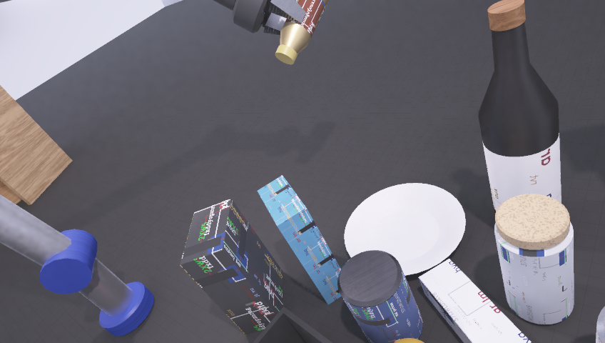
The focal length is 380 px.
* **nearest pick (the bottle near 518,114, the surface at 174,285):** bottle near 518,114
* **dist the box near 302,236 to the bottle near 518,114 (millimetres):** 271
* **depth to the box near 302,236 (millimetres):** 476
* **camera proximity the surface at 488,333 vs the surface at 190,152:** surface at 488,333
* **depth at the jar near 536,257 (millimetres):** 350
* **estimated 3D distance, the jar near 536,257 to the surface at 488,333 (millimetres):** 103
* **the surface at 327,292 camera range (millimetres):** 537
